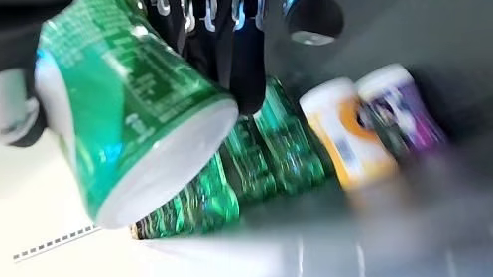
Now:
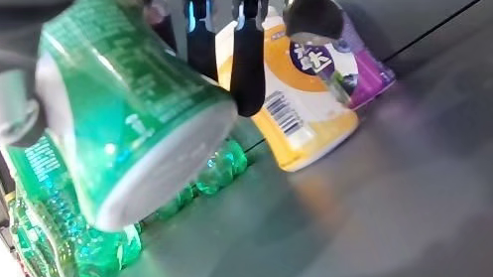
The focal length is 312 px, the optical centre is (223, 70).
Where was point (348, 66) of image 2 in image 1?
[408, 123]
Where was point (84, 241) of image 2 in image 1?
[202, 198]
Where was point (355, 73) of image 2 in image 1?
[413, 130]
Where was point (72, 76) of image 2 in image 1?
moved
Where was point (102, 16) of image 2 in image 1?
moved
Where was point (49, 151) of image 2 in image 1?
hidden
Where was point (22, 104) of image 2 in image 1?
on the gripper
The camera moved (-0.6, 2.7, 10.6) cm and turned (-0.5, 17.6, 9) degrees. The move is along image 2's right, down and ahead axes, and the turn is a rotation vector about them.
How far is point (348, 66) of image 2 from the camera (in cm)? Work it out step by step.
Match in image 1: (408, 123)
Lens distortion: small
Corrected for the turn = (408, 123) rotated by (0.5, -17.6, -9) degrees = (300, 95)
Parallax in x = 300 − 348 = -48 px
Pixels from centre = 300 − 223 = 77 px
Depth = (focal length × move right − pixels from centre × move ahead) ÷ parallax = (312 × (-0.6) − 77 × 10.6) ÷ (-48) = (-187.2 − 816.2) ÷ (-48) = -1003.4 ÷ (-48) = 20.9 cm
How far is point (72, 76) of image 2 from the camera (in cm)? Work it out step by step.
Match in image 1: it moved, so can't triangulate
Estimated depth ≈ 8.0 cm
